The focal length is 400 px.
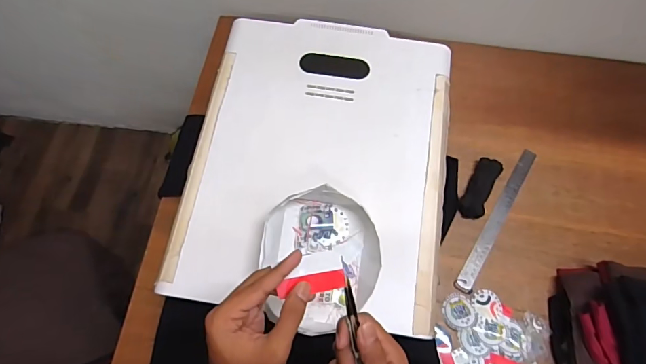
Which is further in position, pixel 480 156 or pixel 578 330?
pixel 480 156

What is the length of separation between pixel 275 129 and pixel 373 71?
201 mm

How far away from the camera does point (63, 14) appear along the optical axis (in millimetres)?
1487

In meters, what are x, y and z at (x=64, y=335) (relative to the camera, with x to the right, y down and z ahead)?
(-0.645, 0.383, 1.004)

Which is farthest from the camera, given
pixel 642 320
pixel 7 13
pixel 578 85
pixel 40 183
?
pixel 40 183

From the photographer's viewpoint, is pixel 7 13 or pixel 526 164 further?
pixel 7 13

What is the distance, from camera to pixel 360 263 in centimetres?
58.3

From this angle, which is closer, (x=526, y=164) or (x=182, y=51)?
(x=526, y=164)

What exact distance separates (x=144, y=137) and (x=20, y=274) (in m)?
0.908

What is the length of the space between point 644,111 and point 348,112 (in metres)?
0.690

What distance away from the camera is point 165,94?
1.737 m

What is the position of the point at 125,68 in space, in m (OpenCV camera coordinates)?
(-0.820, -0.470, 1.674)

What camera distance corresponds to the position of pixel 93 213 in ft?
5.386

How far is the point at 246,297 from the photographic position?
356 millimetres

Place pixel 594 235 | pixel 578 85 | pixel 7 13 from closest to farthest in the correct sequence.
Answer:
pixel 594 235 → pixel 578 85 → pixel 7 13

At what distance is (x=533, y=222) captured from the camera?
30.60 inches

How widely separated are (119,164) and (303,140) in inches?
54.01

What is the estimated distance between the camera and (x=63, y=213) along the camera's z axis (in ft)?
5.386

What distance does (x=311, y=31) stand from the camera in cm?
73.6

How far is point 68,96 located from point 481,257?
1769mm

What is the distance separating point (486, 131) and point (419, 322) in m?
0.483

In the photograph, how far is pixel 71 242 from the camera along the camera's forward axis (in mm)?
1034

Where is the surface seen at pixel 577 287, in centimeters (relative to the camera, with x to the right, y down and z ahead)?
(44.4, 18.4, 70.1)
